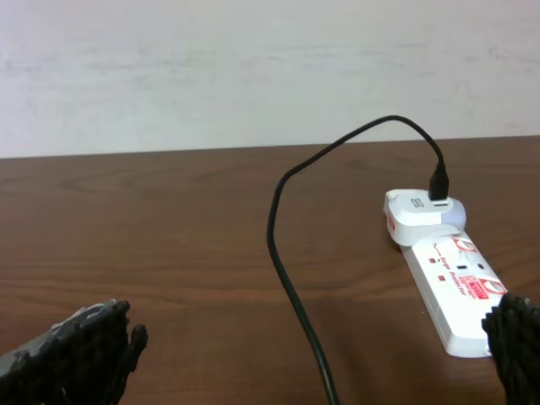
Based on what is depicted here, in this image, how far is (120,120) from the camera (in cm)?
61.7

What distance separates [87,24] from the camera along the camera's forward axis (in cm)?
54.3

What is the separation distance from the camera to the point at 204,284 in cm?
35.7

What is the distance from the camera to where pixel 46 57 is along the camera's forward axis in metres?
0.57

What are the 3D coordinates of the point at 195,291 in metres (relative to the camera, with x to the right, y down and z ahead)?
(-0.069, 0.083, 0.348)

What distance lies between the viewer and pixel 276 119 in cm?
60.2

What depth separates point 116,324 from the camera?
0.305 ft

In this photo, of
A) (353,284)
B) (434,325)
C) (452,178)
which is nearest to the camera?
(434,325)

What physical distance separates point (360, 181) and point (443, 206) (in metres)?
0.16

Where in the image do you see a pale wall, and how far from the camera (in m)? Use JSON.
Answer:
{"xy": [281, 68], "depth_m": 0.559}

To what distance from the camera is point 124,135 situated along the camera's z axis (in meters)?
0.63

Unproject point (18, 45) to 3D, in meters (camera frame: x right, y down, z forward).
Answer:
(-0.366, -0.230, 0.563)

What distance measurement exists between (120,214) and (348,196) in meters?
0.29

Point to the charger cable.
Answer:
(271, 227)

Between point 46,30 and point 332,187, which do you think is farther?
point 46,30

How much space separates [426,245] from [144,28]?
1.602ft

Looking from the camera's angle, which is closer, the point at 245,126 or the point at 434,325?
the point at 434,325

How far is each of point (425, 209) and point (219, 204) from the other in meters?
0.26

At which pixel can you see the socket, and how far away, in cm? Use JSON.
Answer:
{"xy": [452, 280], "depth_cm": 29.1}

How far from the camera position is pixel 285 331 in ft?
0.97
